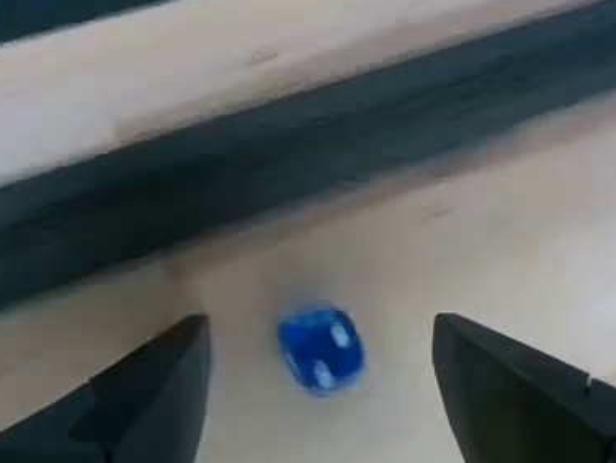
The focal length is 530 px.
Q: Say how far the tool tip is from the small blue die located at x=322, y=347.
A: 0.3 centimetres
